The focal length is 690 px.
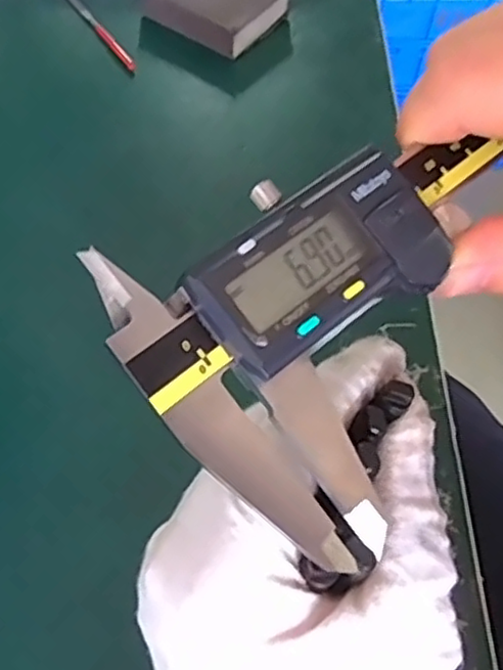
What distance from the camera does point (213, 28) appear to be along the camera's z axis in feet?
1.634

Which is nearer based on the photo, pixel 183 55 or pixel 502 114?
pixel 502 114

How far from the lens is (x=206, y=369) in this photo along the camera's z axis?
0.479 ft

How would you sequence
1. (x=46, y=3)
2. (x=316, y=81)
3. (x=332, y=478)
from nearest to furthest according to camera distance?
(x=332, y=478), (x=316, y=81), (x=46, y=3)

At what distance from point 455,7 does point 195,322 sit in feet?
3.892

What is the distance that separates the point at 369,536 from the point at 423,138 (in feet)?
0.317

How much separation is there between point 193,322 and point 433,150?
78 mm

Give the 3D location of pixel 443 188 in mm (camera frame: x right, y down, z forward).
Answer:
(48, -37, 175)

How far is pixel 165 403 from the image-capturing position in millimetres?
141

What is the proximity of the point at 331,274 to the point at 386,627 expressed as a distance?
0.252ft

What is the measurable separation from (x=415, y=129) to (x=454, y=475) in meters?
0.216

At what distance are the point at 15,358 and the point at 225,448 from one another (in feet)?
2.216

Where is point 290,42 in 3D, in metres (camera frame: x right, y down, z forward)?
(0.030, -0.223, 0.520)

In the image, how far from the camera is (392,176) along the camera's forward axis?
16.1cm

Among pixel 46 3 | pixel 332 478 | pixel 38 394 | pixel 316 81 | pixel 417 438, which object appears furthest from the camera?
pixel 38 394

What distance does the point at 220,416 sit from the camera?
0.145 meters

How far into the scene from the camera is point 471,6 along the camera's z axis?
45.15 inches

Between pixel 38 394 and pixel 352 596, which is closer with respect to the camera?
pixel 352 596

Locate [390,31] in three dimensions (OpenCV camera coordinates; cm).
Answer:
(24.4, -53.6, 121.4)

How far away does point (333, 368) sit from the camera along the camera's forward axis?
179 mm

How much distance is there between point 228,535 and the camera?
153mm

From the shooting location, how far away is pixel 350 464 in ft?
0.493
